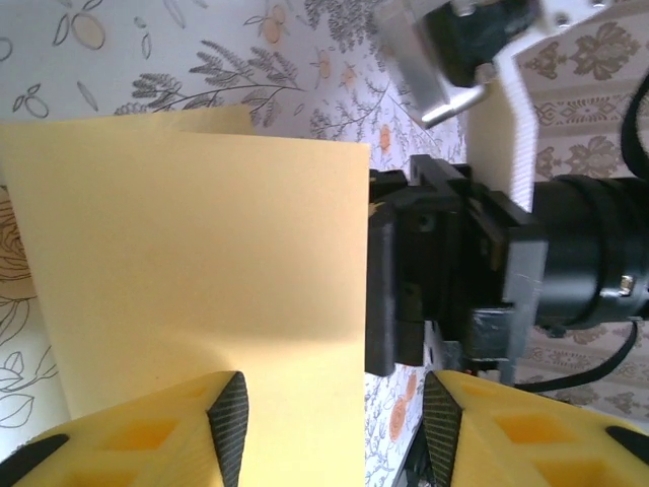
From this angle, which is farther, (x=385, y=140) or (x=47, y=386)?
(x=385, y=140)

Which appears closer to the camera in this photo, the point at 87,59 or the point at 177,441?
the point at 177,441

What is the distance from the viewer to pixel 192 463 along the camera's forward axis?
0.062 meters

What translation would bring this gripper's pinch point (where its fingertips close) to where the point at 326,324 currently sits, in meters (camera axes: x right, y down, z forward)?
(-0.002, -0.014, 0.007)

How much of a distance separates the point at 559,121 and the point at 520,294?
1.835 ft

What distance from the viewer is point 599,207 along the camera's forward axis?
136mm

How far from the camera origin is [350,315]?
0.101 m

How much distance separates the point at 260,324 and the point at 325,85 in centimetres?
16.9

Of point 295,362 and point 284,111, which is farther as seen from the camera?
point 284,111

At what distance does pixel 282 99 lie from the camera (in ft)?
0.633

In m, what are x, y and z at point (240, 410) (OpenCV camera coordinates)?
(-0.020, 0.038, 0.089)

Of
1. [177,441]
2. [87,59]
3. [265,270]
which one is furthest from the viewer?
[87,59]

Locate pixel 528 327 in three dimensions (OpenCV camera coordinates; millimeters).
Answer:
(58, 24, 114)

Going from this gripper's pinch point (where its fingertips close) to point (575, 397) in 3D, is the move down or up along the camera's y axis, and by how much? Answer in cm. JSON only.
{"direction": "down", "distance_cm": 21.7}

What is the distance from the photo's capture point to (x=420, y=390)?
41.9 cm

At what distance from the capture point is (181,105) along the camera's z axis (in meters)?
0.143

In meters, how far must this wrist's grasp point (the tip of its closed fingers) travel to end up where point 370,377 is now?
0.223

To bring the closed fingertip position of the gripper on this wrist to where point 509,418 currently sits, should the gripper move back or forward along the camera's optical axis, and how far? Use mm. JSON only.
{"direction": "back", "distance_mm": 24}

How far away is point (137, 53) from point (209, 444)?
12.1 centimetres

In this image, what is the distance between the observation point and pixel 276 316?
9.7cm

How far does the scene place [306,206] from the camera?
0.294ft

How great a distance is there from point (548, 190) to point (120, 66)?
0.501ft

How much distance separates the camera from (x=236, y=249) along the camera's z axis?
92 mm

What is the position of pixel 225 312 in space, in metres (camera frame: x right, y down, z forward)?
(-0.025, 0.017, 0.096)

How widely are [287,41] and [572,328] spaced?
179mm

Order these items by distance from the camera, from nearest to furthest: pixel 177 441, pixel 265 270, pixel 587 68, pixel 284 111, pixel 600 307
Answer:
pixel 177 441 < pixel 265 270 < pixel 600 307 < pixel 284 111 < pixel 587 68

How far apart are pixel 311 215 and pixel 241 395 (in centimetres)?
4.4
